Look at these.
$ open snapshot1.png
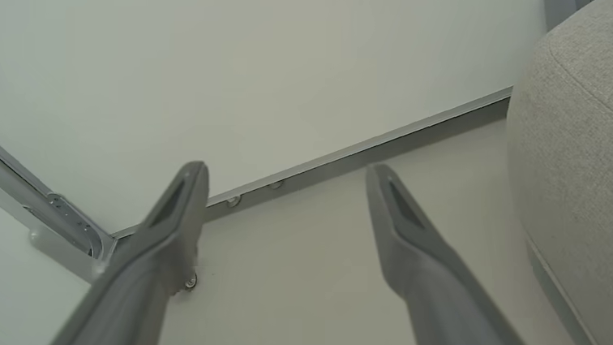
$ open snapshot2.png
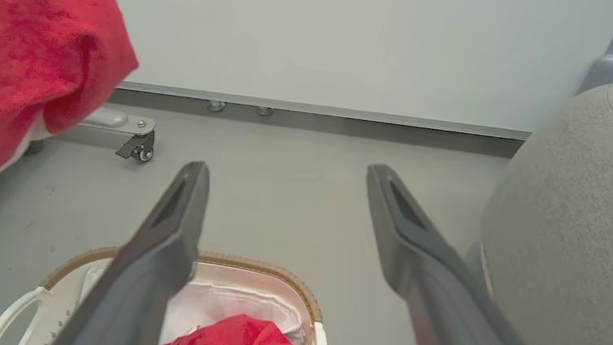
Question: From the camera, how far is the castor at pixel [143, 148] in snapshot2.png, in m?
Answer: 0.712 meters from the camera.

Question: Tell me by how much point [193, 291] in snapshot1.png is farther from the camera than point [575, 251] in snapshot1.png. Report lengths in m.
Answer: It's 0.447 meters deeper.

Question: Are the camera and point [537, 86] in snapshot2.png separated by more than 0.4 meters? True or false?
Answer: True

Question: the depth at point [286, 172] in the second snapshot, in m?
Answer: Approximately 0.731 meters.

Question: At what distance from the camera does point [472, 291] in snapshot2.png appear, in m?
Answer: Looks like 0.074 meters.

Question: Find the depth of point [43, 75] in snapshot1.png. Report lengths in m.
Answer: 0.602 meters or so.

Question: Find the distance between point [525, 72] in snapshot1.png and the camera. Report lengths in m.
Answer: It's roughly 0.367 meters from the lens.

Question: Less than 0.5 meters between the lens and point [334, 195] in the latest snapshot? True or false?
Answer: False

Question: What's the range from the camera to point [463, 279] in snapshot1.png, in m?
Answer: 0.076 meters, roughly.

